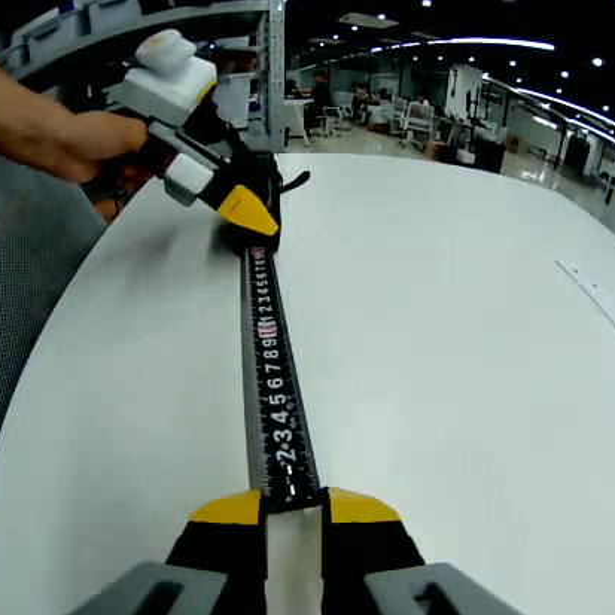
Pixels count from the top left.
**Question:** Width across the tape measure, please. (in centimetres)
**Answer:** 2.6

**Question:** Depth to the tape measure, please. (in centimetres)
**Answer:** 12.2

